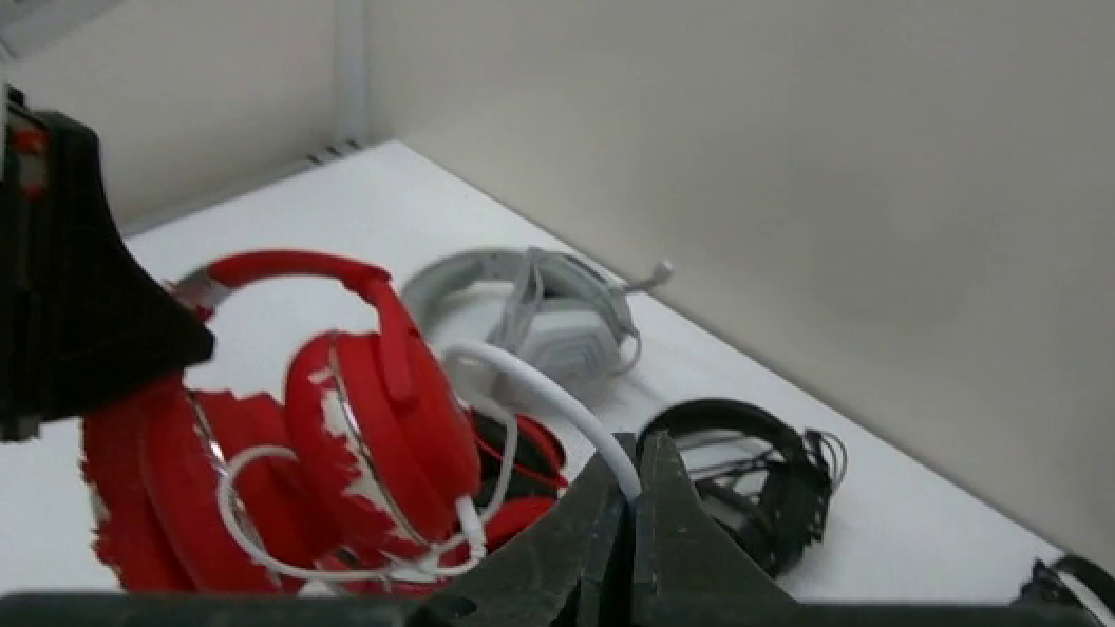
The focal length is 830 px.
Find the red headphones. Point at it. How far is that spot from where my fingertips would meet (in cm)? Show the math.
Where the fingertips would meet: pixel (638, 455), depth ~ 14.9 cm
Red headphones: pixel (383, 440), depth ~ 28.6 cm
Ahead = object depth - fingertip depth = 28.6 - 14.9 = 13.7 cm
Right of the fingertips ~ -9.3 cm
Down from the fingertips ~ 1.2 cm
Distance = sqrt(ahead**2 + right**2 + down**2) = sqrt(13.7**2 + (-9.3)**2 + 1.2**2) = 16.6 cm
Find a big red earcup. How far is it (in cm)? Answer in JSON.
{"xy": [134, 545], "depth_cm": 29.7}
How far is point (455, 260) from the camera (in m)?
0.79
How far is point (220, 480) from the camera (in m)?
0.29
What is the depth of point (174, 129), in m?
0.81
